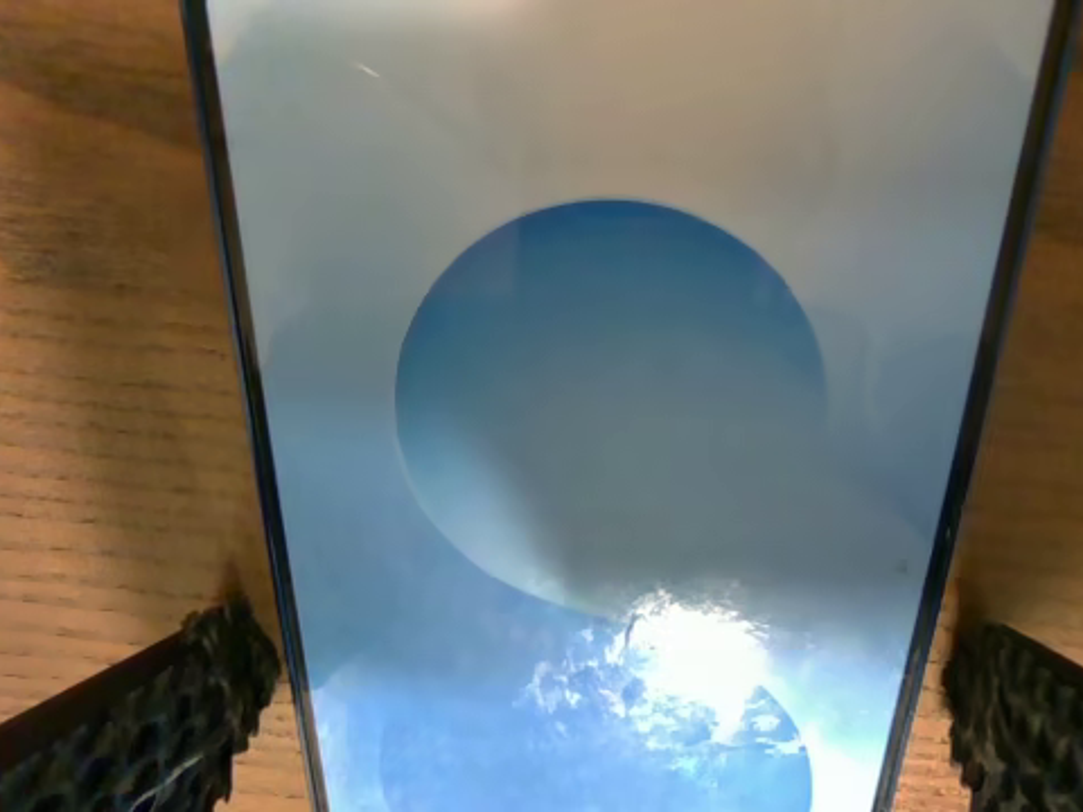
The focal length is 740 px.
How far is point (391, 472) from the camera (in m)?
0.08
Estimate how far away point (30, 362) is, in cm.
8.1
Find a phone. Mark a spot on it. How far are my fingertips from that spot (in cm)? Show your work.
Where the fingertips would meet: pixel (596, 666), depth ≈ 9.5 cm
Phone: pixel (626, 226), depth ≈ 6.8 cm
Ahead = object depth - fingertip depth = 6.8 - 9.5 = -2.7 cm
Right of the fingertips ≈ 0.3 cm
Down from the fingertips ≈ -5.0 cm
Total distance = sqrt(ahead^2 + right^2 + down^2) = sqrt((-2.7)^2 + 0.3^2 + (-5.0)^2) = 5.7 cm
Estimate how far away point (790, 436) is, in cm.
7.6
